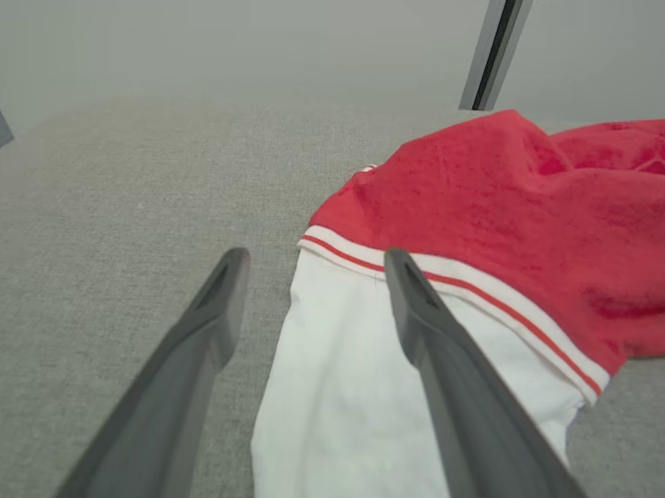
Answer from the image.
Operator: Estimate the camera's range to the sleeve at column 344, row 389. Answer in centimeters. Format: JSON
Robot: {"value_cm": 14.5}
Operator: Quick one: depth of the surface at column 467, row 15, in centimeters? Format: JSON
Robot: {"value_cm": 64.2}
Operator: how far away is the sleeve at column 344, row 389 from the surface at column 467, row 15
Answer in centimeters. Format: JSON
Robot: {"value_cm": 73.4}
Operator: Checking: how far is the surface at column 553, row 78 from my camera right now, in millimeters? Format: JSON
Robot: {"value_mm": 718}
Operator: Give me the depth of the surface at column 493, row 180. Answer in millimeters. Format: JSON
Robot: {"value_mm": 200}
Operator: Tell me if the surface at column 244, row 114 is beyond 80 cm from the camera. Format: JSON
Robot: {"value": false}
